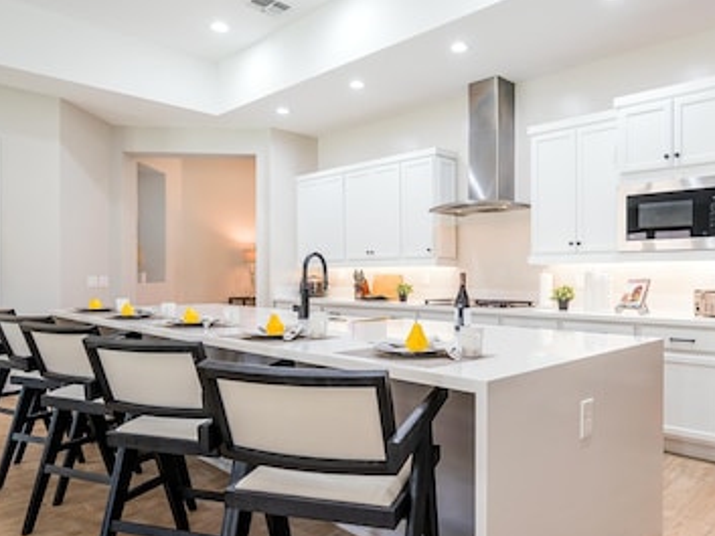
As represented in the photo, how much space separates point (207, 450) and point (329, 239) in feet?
16.5

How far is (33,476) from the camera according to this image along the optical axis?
346cm

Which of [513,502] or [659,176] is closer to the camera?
[513,502]

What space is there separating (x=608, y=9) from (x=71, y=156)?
5283mm

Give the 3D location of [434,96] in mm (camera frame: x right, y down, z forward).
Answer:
(786, -1653, 5639)

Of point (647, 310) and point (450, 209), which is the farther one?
point (450, 209)

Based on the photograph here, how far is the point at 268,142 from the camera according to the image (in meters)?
7.03

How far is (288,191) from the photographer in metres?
7.04

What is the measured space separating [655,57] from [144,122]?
5351mm

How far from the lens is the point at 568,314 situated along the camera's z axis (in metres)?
3.77

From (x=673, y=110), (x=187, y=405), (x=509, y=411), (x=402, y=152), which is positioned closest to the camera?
(x=509, y=411)

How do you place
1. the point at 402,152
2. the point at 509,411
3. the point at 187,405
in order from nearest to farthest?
the point at 509,411 < the point at 187,405 < the point at 402,152

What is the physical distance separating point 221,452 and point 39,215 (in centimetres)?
546

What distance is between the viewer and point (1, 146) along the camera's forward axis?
236 inches

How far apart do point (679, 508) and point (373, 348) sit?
1826mm

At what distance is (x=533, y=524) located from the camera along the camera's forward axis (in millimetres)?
1442

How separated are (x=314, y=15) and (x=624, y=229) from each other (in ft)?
10.5

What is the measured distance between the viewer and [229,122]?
680cm

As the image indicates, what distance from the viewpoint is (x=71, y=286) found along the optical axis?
20.8 ft

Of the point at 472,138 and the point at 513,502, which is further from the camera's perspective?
the point at 472,138

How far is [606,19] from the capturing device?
12.3 ft

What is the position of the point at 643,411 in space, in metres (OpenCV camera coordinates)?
(1.08, 0.54, 1.98)

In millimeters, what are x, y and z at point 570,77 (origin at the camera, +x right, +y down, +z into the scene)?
(1795, -1582, 4687)
